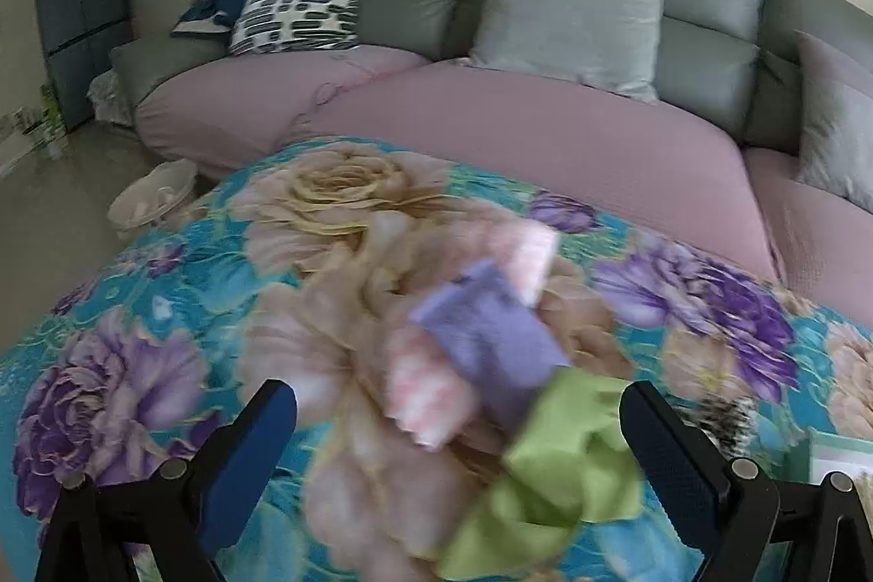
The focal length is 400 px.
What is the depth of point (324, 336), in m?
0.256
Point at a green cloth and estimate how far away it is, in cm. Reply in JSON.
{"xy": [571, 469], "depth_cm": 17.7}
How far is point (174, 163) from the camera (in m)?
0.787
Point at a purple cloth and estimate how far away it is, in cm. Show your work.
Pixel: (495, 342)
Endpoints: (460, 374), (533, 313)
Size in pixels = sqrt((533 - 460)^2 + (374 - 313)^2) = 95 px
Physical size: about 5.3 cm
Depth = focal length * physical size / size in pixels = 400 * 5.3 / 95 = 22.3 cm
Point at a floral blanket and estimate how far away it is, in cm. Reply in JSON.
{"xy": [285, 272], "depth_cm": 29.2}
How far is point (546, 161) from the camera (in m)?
0.462
